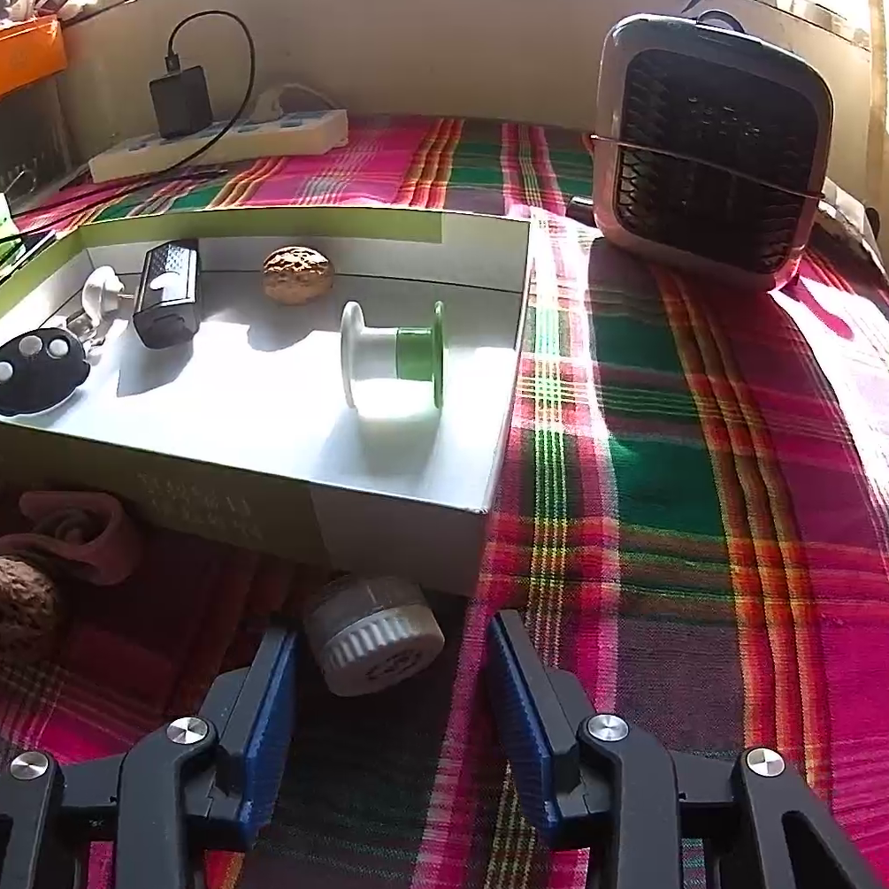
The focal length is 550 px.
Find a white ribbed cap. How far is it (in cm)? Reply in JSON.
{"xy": [372, 632], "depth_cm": 10.6}
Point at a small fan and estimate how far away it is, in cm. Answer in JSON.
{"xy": [713, 151], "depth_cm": 17.9}
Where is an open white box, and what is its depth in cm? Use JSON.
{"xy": [394, 517], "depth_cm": 11.5}
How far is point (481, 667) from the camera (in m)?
0.124
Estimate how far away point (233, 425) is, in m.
0.177
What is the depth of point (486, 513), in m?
0.107
